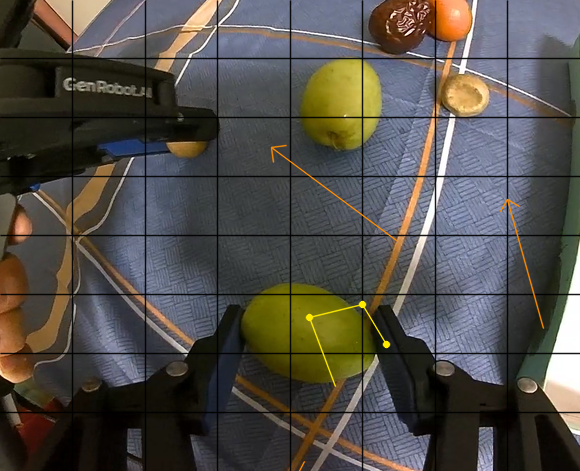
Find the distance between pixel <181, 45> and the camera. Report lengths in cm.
Approximately 21.6 centimeters.
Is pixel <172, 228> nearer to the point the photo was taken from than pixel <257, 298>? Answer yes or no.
No.
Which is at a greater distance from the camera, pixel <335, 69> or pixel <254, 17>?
Pixel <254, 17>.
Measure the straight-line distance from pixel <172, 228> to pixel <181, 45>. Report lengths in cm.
Approximately 17.7 centimeters.
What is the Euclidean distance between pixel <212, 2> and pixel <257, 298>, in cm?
Approximately 29.2 centimeters.
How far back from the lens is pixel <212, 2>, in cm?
Approximately 22.6 centimeters.
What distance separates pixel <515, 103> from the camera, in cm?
Approximately 12.2 centimeters.
